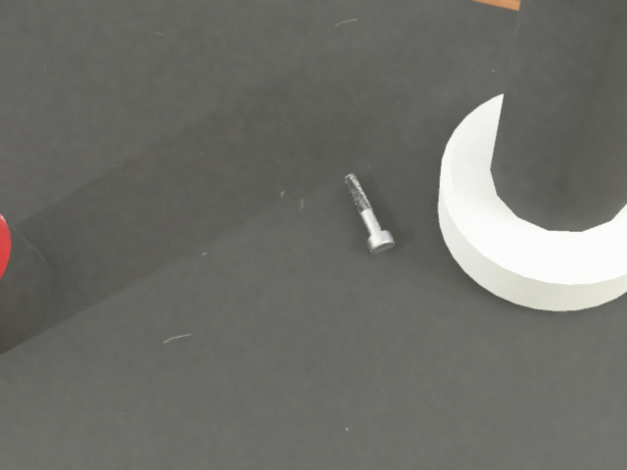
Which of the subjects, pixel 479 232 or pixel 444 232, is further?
pixel 444 232

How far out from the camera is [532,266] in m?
0.271

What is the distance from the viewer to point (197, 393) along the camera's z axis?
0.299 meters

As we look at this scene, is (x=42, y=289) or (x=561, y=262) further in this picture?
(x=42, y=289)

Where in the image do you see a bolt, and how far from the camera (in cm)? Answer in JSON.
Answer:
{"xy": [377, 236], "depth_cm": 31.1}

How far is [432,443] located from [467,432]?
0.014 m

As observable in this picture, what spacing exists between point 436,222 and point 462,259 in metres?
0.029

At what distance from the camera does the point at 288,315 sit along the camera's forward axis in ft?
1.019

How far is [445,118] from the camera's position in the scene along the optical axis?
350 mm

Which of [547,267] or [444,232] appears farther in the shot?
[444,232]

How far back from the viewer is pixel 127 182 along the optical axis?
35.4 centimetres

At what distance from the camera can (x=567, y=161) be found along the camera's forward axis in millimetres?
236

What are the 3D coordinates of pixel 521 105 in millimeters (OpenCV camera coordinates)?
(68, -42, 233)

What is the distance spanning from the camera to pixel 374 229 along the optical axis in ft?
1.036

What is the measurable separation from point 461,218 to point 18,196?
21.9cm

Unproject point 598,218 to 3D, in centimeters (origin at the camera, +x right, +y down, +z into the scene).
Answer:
(10.7, -0.6, 26.9)

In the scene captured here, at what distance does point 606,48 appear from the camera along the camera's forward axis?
189mm

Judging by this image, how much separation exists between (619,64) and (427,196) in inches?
5.66
